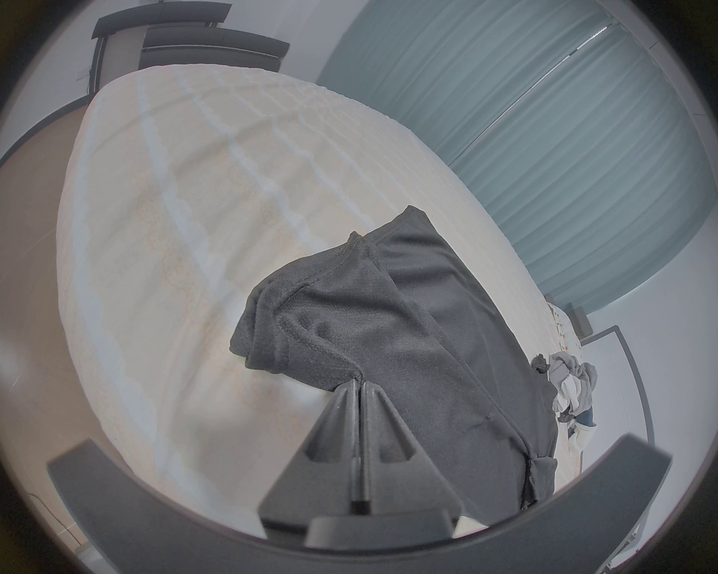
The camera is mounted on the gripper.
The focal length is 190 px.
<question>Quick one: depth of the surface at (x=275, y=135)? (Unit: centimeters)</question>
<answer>Estimated at 19.4 cm.</answer>
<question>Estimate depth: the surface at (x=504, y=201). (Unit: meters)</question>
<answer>About 1.144 m.</answer>
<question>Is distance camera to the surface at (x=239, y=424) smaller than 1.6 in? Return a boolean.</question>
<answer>False</answer>
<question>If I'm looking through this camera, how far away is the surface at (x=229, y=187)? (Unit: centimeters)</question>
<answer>Its depth is about 12.8 cm.</answer>
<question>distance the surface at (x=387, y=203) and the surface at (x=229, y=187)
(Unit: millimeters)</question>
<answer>Around 193 mm, point to point.</answer>
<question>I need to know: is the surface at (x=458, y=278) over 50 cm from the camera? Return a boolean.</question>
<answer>False</answer>
